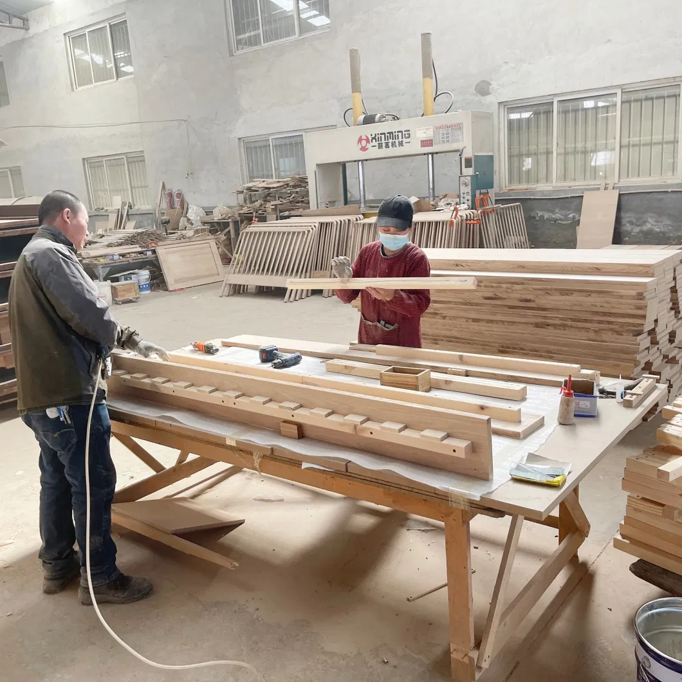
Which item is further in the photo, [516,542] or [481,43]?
[481,43]

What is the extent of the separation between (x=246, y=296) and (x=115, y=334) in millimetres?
7494

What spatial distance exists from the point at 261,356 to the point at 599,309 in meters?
2.22

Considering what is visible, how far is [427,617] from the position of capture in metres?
2.46

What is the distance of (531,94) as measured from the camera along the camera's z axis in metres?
8.57

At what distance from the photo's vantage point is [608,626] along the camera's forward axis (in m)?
2.37

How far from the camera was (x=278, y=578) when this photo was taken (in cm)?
277

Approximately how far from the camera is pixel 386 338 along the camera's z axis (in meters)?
3.30

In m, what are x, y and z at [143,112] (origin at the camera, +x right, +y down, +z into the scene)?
(-4.54, -5.25, 13.98)

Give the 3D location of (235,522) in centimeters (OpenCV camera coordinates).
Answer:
(-53, 92, 307)

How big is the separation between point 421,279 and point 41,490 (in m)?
1.98

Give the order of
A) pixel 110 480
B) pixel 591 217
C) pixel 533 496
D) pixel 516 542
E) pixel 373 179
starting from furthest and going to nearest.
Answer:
pixel 373 179, pixel 591 217, pixel 110 480, pixel 516 542, pixel 533 496

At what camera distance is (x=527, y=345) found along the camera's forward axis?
4.23 meters

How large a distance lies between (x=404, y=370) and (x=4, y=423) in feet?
13.1

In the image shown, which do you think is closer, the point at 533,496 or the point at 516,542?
the point at 533,496

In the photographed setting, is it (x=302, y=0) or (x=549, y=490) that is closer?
(x=549, y=490)

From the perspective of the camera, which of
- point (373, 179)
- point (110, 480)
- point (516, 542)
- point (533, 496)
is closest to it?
point (533, 496)

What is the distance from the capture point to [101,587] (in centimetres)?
265

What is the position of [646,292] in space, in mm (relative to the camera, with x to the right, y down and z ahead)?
(1837, -292, 3648)

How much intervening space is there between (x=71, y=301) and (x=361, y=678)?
1776mm

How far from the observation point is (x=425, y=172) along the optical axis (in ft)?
32.3

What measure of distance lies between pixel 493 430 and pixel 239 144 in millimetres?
11616

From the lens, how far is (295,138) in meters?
11.8
